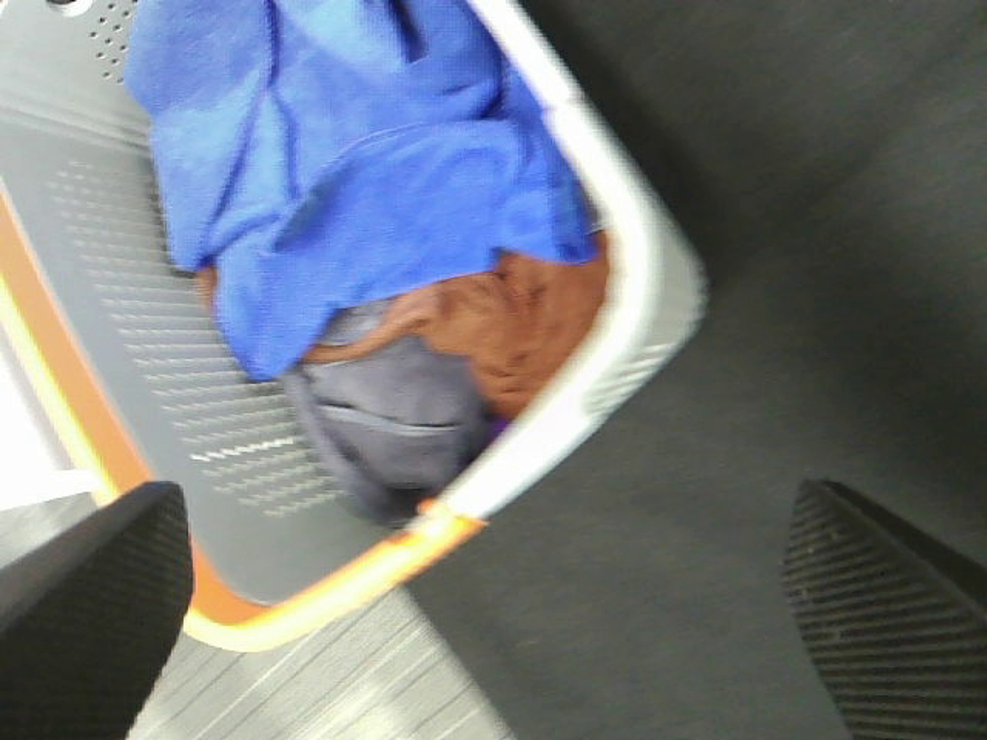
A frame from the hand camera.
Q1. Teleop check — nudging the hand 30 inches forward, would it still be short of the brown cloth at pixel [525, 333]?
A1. no

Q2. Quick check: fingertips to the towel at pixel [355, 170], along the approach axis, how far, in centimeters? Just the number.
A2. 31.0

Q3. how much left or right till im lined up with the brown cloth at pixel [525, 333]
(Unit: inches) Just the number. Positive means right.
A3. 0.9

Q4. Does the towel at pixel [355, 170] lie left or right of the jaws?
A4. left

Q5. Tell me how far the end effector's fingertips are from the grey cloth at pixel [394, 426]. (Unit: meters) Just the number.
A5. 0.300

